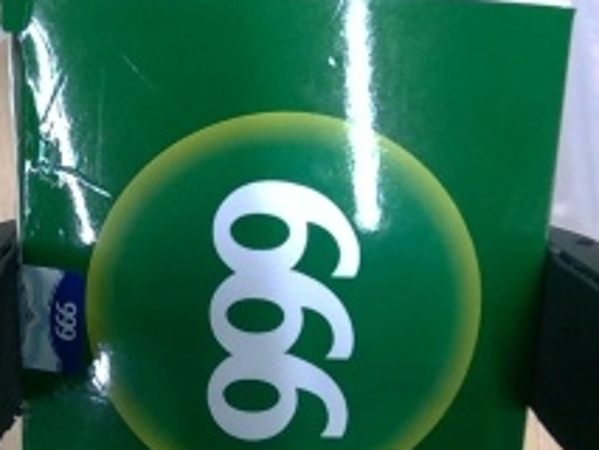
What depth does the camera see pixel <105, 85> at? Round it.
The image puts pixel <105, 85> at a depth of 0.08 m.
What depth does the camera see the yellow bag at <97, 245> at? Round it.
No yellow bag in view, so I can't say.
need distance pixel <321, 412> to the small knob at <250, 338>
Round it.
The camera can't see the small knob from here.
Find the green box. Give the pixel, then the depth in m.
<293, 285>, 0.09 m
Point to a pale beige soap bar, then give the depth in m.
I can't answer that: there isn't a pale beige soap bar in the photo.
